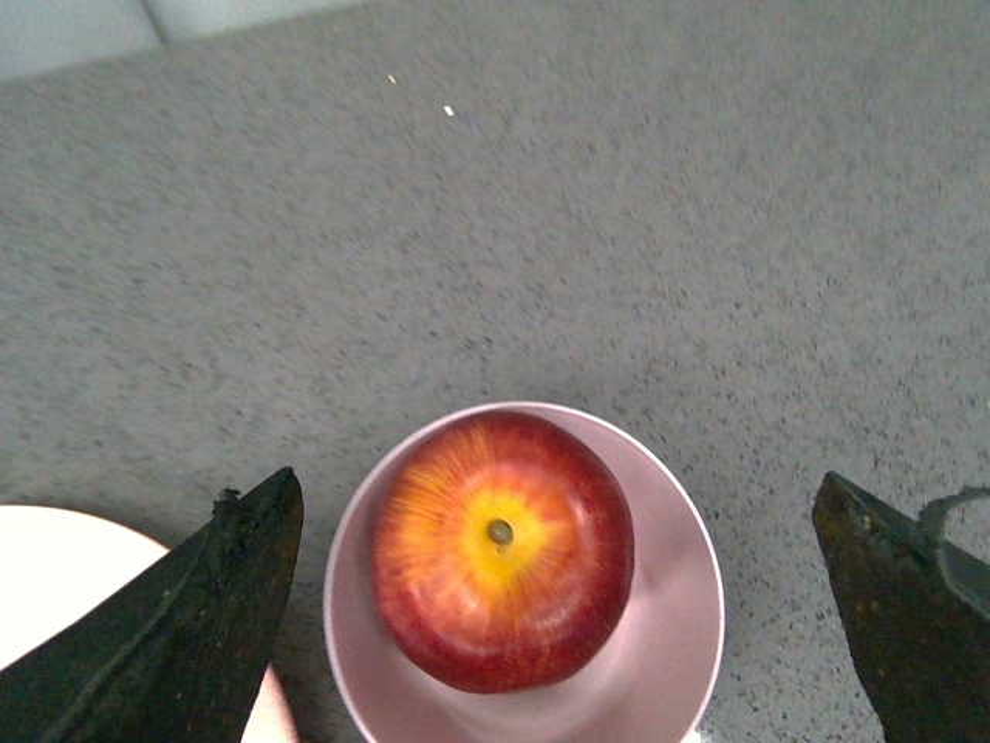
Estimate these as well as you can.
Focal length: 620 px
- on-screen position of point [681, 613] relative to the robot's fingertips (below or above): below
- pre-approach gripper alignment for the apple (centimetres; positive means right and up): (-0.7, -5.1)
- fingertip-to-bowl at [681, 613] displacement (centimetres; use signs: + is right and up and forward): (+4.9, -9.3, +5.2)
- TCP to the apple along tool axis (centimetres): 3.8
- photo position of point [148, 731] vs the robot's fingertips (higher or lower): lower
